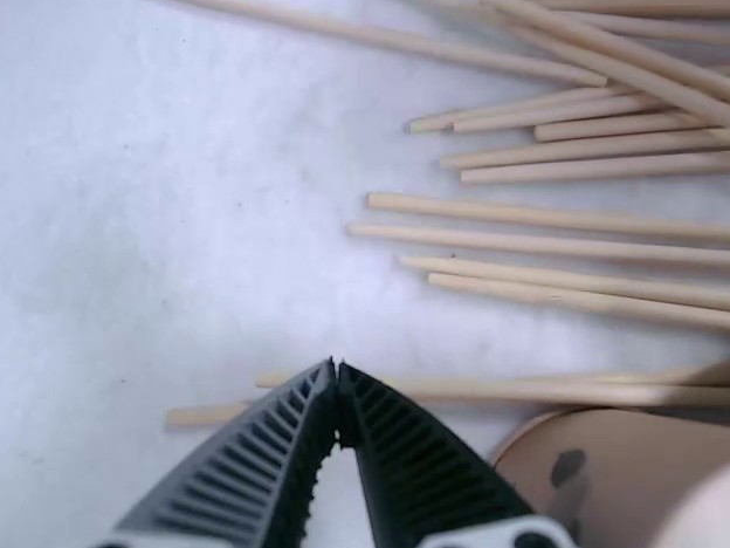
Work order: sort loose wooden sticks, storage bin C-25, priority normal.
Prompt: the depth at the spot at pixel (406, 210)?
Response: 6.3 inches.

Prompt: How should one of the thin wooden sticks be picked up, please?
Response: Please grip it gently near its middle so that it stays balanced and doesn't snap.

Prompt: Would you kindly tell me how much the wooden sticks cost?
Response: Sorry, the photo can't tell me that.

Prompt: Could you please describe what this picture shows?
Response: A dark ribbed gripper points over a pale surface where many thin wooden sticks lie, with a tan rounded object at the lower right.

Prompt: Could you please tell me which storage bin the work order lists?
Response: The work order lists storage bin C-25.

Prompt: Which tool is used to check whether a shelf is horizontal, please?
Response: A spirit level.

